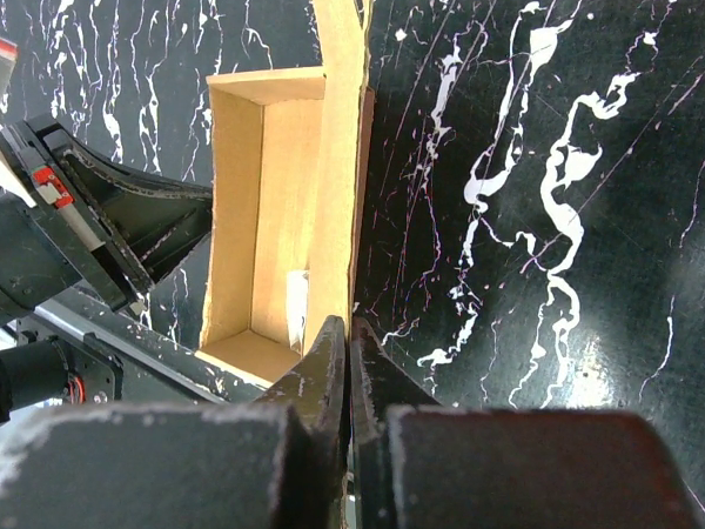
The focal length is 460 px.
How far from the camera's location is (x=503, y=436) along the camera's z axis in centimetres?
3.2

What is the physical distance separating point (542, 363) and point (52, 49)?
52.4cm

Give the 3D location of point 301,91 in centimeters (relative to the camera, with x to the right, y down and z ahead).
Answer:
(-3.0, -10.3, 27.4)

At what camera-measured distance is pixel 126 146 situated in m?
0.410

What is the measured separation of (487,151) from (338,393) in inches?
7.72

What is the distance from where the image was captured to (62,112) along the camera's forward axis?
0.457 metres

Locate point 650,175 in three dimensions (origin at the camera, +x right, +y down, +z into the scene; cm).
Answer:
(13.7, -4.1, 20.9)

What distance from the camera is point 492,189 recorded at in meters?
0.247

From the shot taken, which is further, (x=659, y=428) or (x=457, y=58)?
(x=457, y=58)

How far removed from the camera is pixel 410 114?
267 millimetres

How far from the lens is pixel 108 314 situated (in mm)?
461

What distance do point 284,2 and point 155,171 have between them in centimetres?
17.8

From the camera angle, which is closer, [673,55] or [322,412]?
[322,412]

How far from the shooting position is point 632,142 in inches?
8.32

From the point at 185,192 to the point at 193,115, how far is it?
11.1 centimetres

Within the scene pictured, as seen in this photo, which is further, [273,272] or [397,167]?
[273,272]

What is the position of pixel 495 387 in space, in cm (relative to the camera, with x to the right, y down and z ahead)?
(8.1, 6.9, 25.8)

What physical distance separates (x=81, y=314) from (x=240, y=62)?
13.02 inches

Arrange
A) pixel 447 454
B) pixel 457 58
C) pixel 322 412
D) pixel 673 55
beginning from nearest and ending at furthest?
1. pixel 447 454
2. pixel 322 412
3. pixel 673 55
4. pixel 457 58

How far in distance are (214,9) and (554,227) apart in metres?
0.284

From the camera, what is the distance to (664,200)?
207 mm

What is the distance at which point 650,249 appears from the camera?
21.2 cm

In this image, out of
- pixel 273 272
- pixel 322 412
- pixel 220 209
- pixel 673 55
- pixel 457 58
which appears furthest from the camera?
pixel 273 272
